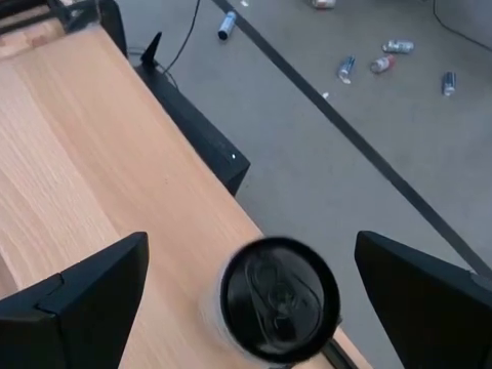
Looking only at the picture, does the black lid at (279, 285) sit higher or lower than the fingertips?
lower
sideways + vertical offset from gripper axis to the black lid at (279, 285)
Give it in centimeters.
1.4 to the right, 3.9 down
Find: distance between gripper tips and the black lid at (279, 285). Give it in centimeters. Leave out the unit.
5.1
